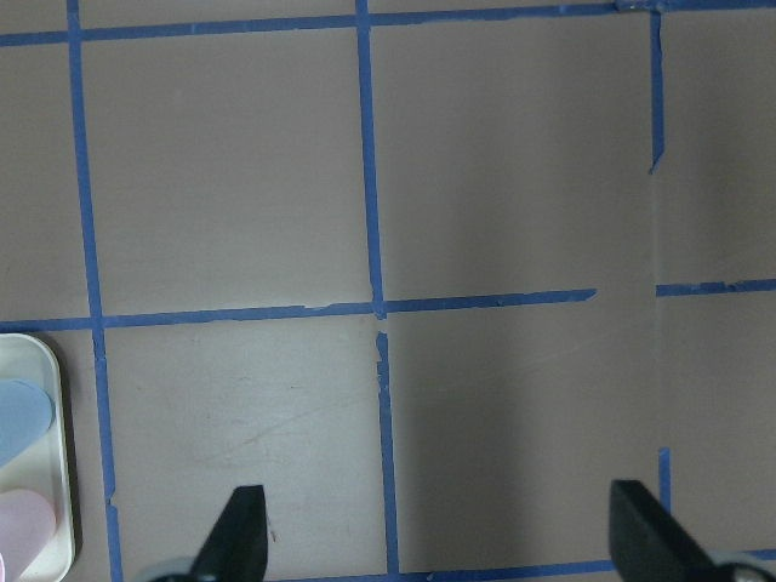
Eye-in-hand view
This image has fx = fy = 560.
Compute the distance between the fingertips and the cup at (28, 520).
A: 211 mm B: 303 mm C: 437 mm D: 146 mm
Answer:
C: 437 mm
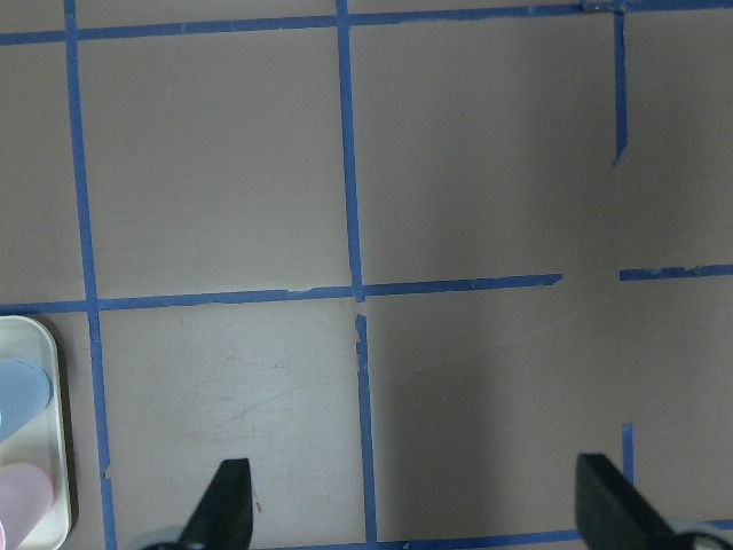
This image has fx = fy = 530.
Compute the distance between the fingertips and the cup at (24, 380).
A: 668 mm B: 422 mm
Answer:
B: 422 mm
